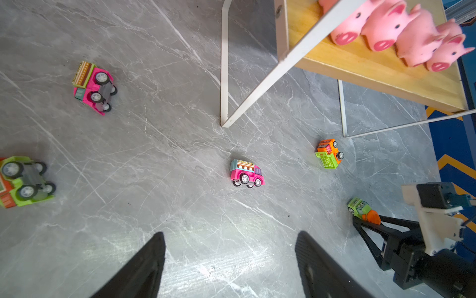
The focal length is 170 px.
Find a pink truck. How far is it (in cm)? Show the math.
Position in the image: (247, 173)
Edge pixels: (230, 171), (262, 176)
Apparent size = sqrt((262 - 230)^2 + (176 - 171)^2) = 32 px
Real size: about 4.8 cm
Depth = focal length * real size / apparent size = 170 * 4.8 / 32 = 25.5 cm
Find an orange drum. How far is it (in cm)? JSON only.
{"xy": [362, 210], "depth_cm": 32.8}
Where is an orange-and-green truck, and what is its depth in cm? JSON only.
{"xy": [330, 154], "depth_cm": 30.7}
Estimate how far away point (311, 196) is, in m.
0.309
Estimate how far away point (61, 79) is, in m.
0.199
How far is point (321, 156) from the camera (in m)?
0.320
